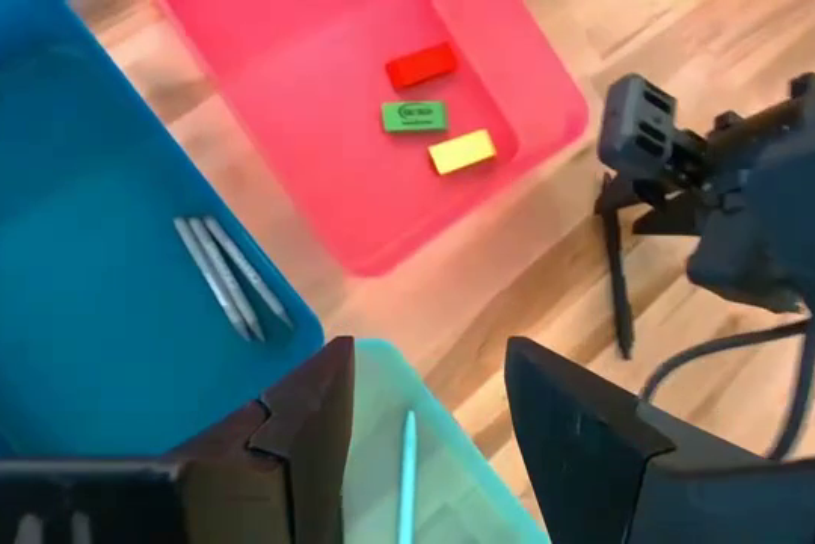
Which would be the incorrect pick if the instruction was 'take the one on the right in this view', the grey pen near 215,227 or the teal pencil near 409,452? Answer: the grey pen
A curtain drawn sideways across the camera's view hides the teal pencil near 409,452 sooner than the grey pen near 215,227. Was it drawn from the left or right? Answer: right
Which of the teal pencil near 409,452 or the grey pen near 215,227 survives longer if the picture is cropped downward from its top? Answer: the teal pencil
If this image were split down the middle into two tiles, which tile would lack the part of the blue bin near 77,340, left or right? Answer: right
